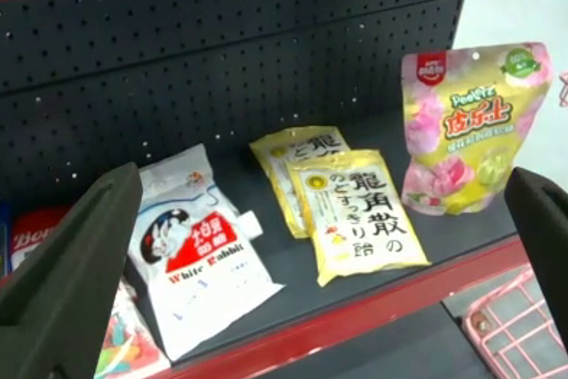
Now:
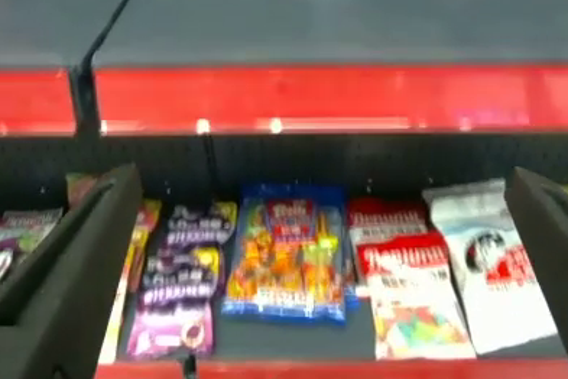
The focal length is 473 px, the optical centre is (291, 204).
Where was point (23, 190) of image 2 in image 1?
out of view
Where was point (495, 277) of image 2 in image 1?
[177, 261]
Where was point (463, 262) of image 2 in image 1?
[139, 255]
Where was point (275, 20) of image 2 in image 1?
out of view
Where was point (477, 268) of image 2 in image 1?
[156, 257]
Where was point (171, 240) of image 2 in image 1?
out of view
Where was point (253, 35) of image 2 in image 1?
out of view
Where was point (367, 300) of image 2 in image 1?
hidden
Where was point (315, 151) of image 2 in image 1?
out of view
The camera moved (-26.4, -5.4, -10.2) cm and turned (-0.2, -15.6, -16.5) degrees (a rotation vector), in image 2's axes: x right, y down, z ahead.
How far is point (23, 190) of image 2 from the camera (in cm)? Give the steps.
Match in image 1: out of view, so can't triangulate
Depth by eye ≈ 79.1 cm
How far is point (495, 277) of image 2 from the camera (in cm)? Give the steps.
Match in image 1: (177, 261)
Lens distortion: small
Corrected for the turn = (177, 261) rotated by (0.2, 15.6, 16.5) degrees = (295, 242)
Disparity in x = 295 − 495 = -200 px
Pixels from centre = 295 − 291 = 4 px
Depth = (focal length × move right − pixels from centre × move ahead) ÷ disparity = (473 × (-26.4) − 4 × (-10.2)) ÷ (-200) = (-12487.2 − (-40.8)) ÷ (-200) = -12446.4 ÷ (-200) = 62.2 cm
